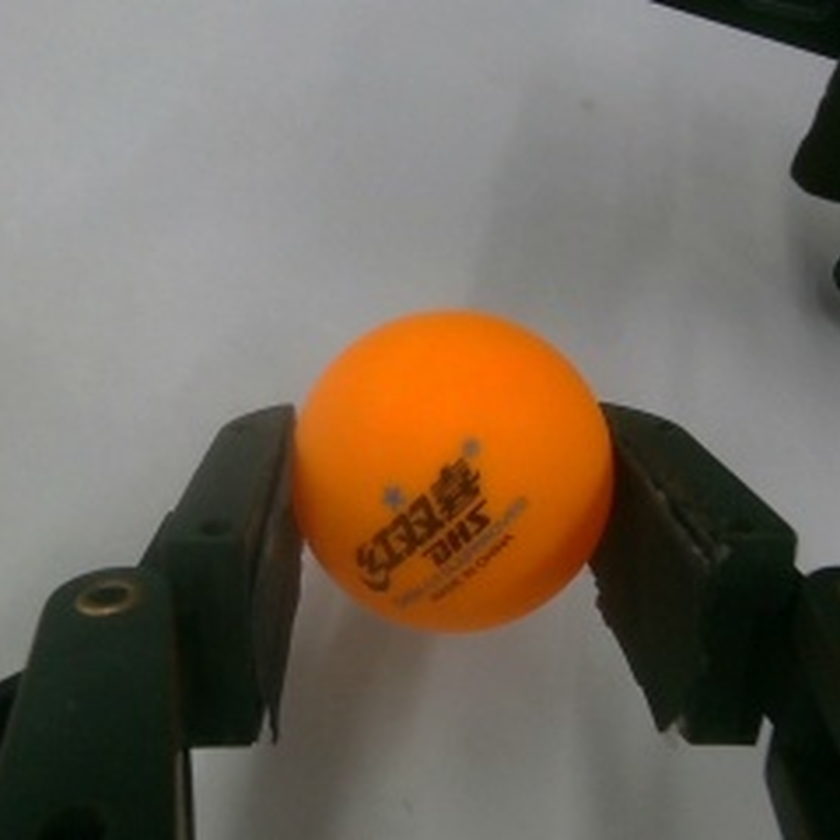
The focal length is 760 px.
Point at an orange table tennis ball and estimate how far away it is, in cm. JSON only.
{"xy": [449, 435], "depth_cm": 6.9}
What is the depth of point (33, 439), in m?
0.14
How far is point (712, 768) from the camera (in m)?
0.13
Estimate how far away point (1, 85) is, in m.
0.20
